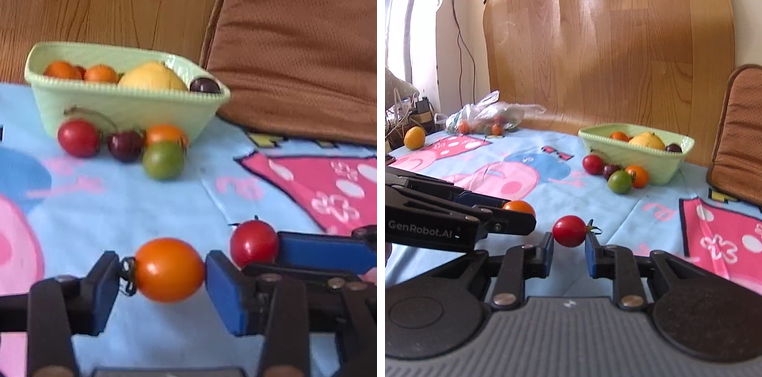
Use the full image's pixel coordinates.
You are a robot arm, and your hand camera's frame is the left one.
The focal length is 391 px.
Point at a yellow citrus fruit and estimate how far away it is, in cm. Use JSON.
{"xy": [154, 77], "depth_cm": 30.5}
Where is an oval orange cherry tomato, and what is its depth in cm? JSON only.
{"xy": [169, 269], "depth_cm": 14.6}
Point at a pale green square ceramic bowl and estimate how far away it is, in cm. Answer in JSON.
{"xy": [125, 103], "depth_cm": 28.0}
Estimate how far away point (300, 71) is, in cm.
53.0
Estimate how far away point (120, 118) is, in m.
0.289
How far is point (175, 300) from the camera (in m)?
0.148
